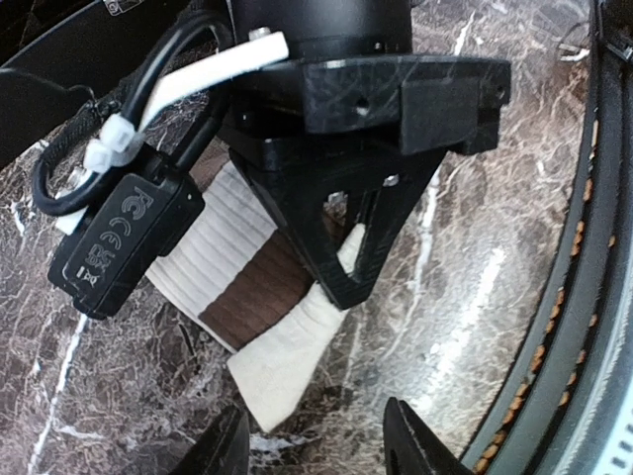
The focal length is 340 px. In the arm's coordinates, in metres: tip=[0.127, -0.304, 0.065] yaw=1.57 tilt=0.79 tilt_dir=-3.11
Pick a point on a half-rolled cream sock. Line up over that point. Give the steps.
Half-rolled cream sock: pixel (273, 368)
Where the gripper would land: (319, 398)
Offset right in the image ~ -0.019 m
Offset up in the image ~ 0.014 m
Image right, in the arm's axes = (cos(yaw), sin(yaw)) = (cos(1.57), sin(1.57)) = (0.001, 1.000)
Image up, in the arm's axes = (-sin(yaw), cos(yaw)) = (-1.000, 0.001)
Move = offset right * image right + offset up * image up = -0.019 * (0.001, 1.000) + 0.014 * (-1.000, 0.001) = (-0.014, -0.019) m
Target = tip + move = (0.127, -0.304) + (-0.014, -0.019) = (0.113, -0.323) m
Distance to move = sqrt((-0.014)**2 + (-0.019)**2) = 0.024 m
Lined up before moving (within 0.02 m)? 0.024 >= 0.02, so no
